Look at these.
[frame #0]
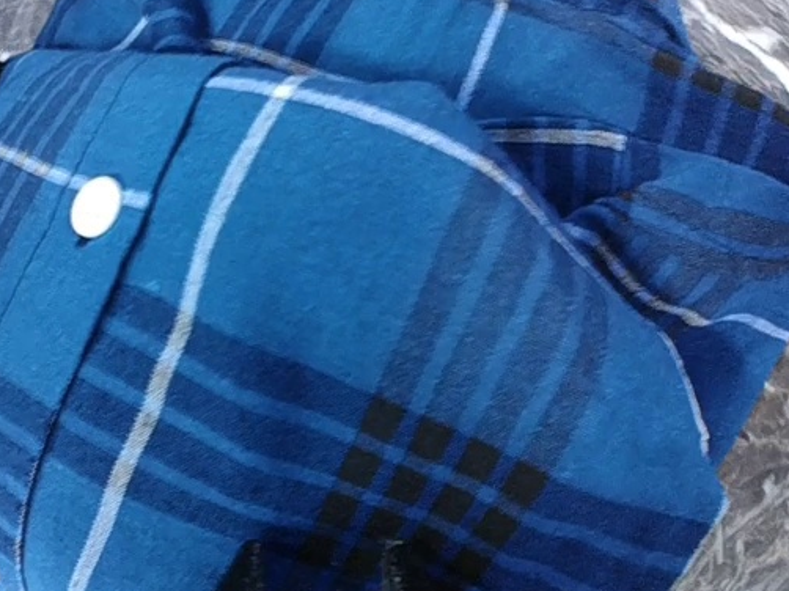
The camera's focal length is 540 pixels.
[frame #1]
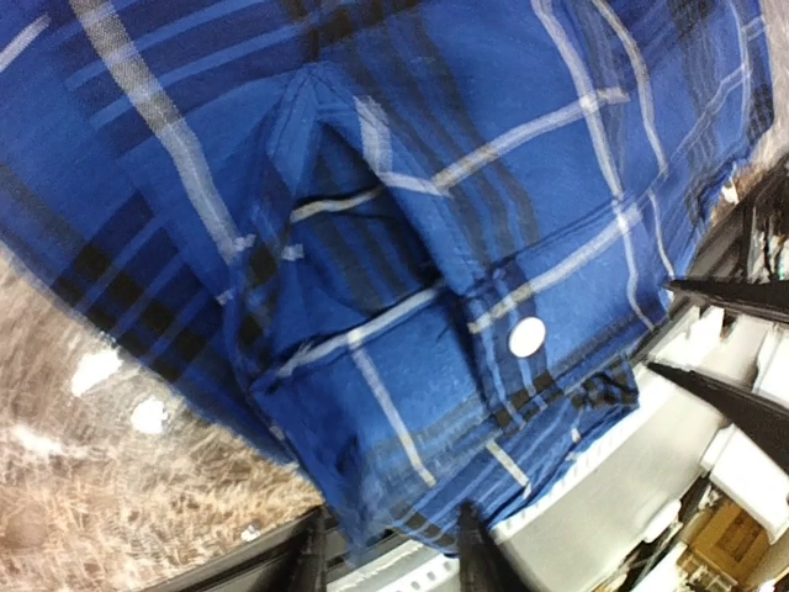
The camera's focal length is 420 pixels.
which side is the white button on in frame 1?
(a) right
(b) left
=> a
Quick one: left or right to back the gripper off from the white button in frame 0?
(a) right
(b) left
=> a
